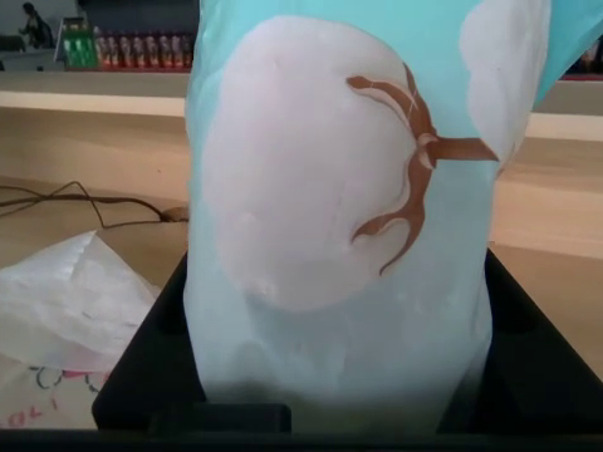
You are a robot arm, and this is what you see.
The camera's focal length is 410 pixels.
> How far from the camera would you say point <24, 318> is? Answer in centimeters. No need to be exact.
33 centimeters
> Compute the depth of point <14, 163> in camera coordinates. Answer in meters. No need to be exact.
0.71 meters
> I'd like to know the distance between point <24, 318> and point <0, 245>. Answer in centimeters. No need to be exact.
23 centimeters
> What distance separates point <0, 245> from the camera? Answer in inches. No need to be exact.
20 inches
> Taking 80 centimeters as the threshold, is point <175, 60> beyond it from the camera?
Yes
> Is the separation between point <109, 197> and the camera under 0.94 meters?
Yes
